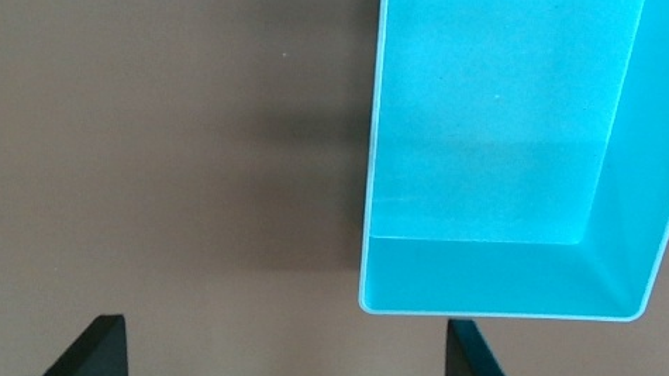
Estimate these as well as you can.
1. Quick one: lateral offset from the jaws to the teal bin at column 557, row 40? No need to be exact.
right 21 cm
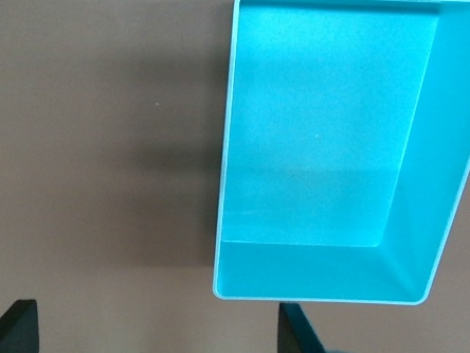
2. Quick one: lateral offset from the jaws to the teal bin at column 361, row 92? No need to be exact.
right 21 cm
